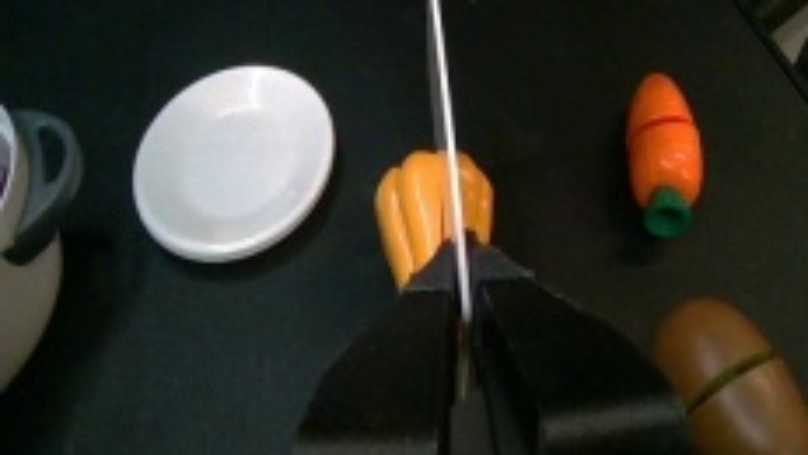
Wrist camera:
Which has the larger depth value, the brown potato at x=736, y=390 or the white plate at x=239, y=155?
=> white plate
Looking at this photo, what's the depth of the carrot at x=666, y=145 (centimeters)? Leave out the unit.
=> 28.8
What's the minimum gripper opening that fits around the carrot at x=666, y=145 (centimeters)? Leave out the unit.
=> 3.7
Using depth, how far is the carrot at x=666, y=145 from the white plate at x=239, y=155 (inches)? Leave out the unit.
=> 9.2
